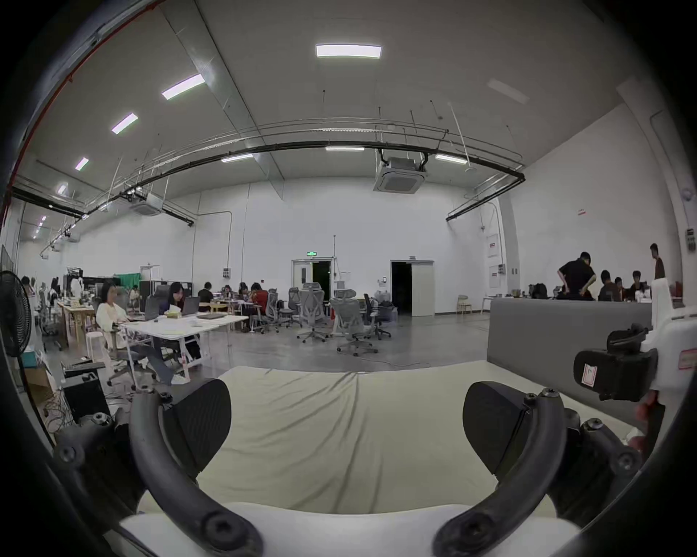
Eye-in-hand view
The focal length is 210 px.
Seen from the camera, the spot at pixel (313, 196) lies further off than the spot at pixel (292, 307) by about 1.3 m.
The estimated distance from the spot at pixel (292, 307) to the spot at pixel (278, 348) is 2.1 m.
The spot at pixel (437, 357) and the spot at pixel (390, 197) sit about 5.7 m from each other.
Comparing the spot at pixel (437, 357) with the spot at pixel (278, 348), the nearer to the camera is the spot at pixel (437, 357).
From the lens, the spot at pixel (341, 269) is about 6.7 m away.
Looking through the camera, the spot at pixel (390, 197) is about 6.8 m away.
The image puts the spot at pixel (369, 164) at a depth of 5.9 m.
From the spot at pixel (313, 196) to the spot at pixel (369, 164) it is 2.2 m.
